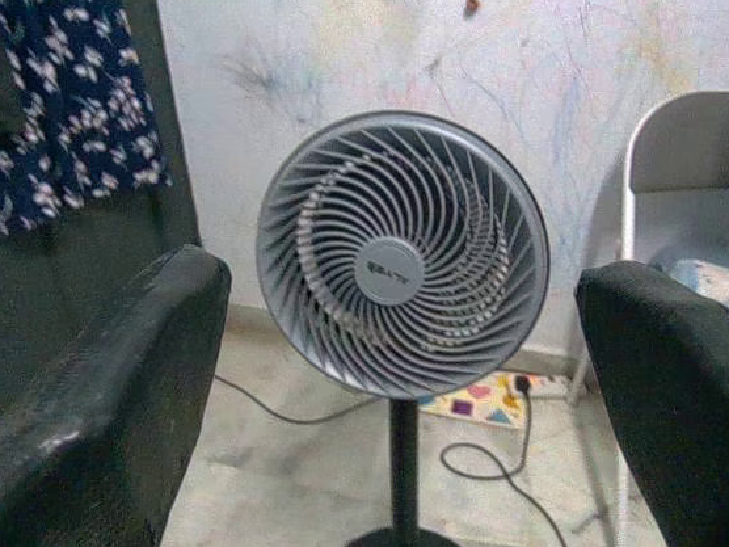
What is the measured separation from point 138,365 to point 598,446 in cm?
115.2

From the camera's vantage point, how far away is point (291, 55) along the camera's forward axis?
3.695 feet

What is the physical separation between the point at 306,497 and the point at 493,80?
861 mm

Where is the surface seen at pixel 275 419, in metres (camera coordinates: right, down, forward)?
(-0.191, 0.313, 1.162)

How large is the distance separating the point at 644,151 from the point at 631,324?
36.53 inches

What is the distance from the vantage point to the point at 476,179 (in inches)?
16.43

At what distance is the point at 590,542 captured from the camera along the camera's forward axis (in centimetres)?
89.0

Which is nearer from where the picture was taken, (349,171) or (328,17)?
(349,171)

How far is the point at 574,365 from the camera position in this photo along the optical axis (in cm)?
122.6

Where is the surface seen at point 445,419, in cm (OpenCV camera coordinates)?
(17.0, 30.8, 114.5)

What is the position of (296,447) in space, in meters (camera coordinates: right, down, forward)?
(-0.136, 0.350, 1.085)

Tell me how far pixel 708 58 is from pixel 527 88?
0.299 metres

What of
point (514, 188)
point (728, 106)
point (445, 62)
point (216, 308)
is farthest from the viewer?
point (445, 62)

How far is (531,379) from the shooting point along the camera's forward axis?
4.034ft

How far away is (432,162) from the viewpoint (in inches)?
16.64

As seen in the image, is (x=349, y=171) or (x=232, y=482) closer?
(x=349, y=171)

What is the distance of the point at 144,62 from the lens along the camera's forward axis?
3.806 ft

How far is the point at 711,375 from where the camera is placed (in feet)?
0.216

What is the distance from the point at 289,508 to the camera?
965 millimetres

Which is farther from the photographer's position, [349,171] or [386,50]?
[386,50]

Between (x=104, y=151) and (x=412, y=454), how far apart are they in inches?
31.77

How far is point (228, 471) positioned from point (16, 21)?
34.05 inches

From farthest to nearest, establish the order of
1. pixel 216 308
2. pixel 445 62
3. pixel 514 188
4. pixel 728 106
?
pixel 445 62
pixel 728 106
pixel 514 188
pixel 216 308
